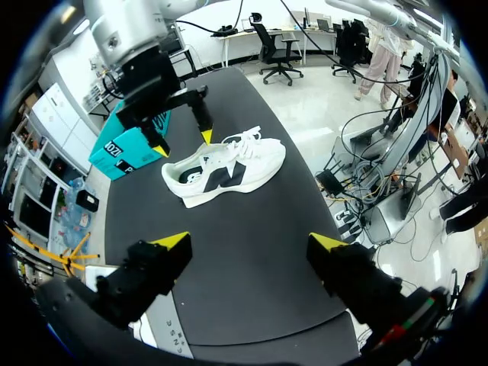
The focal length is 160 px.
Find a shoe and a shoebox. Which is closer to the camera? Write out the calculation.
Shoe: pixel (239, 164), depth ≈ 34.3 cm
Shoebox: pixel (120, 150), depth ≈ 39.8 cm
Comparison: 34.3 < 39.8
Closer to the camera: shoe
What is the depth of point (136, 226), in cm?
38.1
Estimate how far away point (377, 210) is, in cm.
69.2
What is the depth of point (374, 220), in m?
0.720
